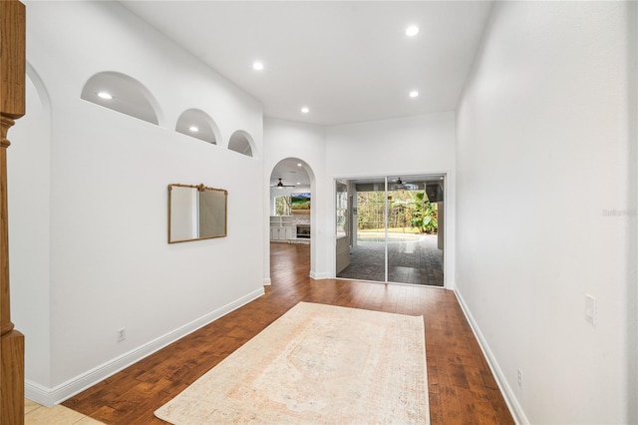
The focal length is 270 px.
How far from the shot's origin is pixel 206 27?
2.78 meters

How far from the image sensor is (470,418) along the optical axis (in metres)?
1.89

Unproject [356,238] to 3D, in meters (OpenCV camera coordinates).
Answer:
(0.85, 0.60, 6.22)

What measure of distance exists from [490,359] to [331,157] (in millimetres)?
4437

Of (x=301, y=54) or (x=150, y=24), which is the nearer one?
(x=150, y=24)

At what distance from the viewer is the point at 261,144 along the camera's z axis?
4.63m

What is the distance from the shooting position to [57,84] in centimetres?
203

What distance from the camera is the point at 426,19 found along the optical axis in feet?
8.70

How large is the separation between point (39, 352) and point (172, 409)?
3.60 ft

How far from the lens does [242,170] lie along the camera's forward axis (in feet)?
13.5

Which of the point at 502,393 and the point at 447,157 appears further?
the point at 447,157

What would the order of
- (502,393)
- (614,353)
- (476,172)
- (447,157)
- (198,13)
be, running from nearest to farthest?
(614,353) → (502,393) → (198,13) → (476,172) → (447,157)

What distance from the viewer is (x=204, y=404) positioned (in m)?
2.01

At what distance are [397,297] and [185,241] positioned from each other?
335cm

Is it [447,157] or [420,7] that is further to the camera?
[447,157]

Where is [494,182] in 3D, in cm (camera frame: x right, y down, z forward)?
(155, -27, 240)

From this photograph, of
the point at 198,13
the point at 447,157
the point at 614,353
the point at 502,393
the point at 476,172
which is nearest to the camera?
the point at 614,353

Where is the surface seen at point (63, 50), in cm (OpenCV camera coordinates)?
(-195, -123, 207)

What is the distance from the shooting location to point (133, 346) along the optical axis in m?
2.59

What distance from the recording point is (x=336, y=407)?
6.51 feet

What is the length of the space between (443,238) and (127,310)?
16.5 feet

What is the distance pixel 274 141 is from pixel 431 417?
188 inches

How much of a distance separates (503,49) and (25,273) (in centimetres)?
407
